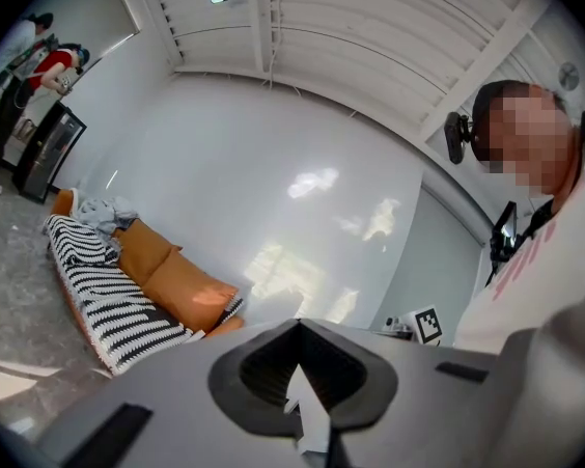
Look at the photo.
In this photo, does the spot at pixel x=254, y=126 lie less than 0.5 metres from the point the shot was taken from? No
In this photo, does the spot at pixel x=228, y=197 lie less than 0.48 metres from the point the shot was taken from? No
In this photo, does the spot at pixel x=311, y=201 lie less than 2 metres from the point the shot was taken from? Yes
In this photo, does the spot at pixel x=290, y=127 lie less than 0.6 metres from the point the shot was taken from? No
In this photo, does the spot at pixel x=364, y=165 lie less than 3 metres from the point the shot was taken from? Yes
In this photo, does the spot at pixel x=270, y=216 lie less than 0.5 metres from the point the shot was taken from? No
